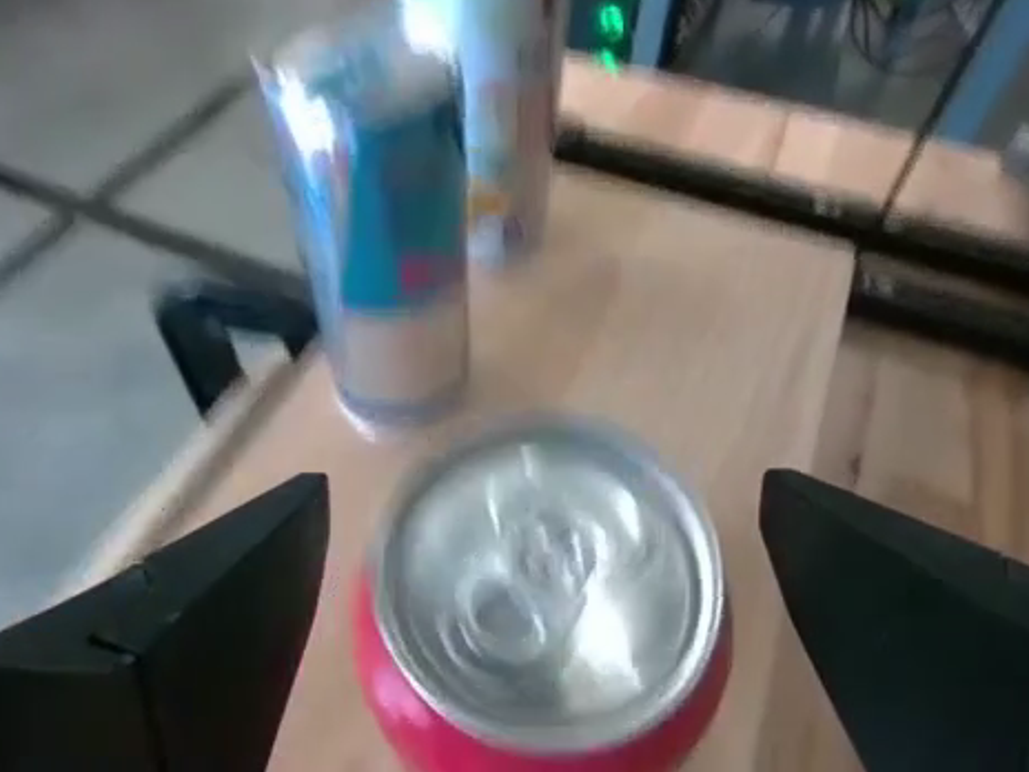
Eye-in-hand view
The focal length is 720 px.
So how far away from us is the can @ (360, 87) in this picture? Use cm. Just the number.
16.3
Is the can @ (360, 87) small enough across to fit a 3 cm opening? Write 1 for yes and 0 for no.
0
